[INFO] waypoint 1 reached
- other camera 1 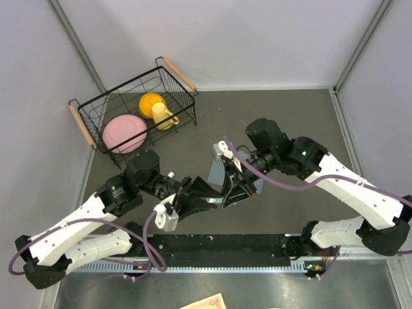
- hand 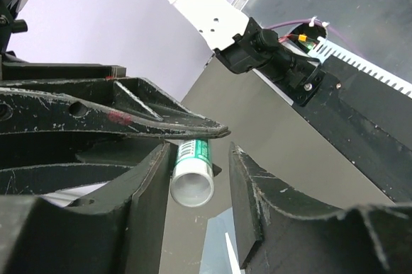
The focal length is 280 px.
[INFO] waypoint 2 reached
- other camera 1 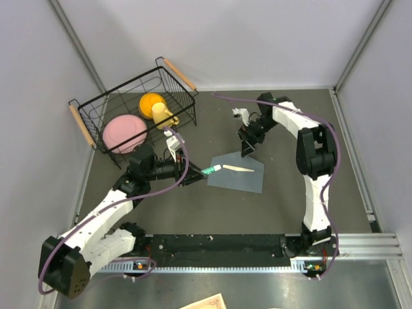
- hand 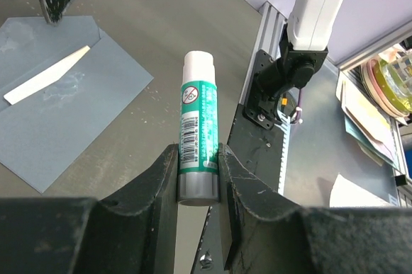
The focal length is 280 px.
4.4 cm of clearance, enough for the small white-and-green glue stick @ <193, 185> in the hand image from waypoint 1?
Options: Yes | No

Yes

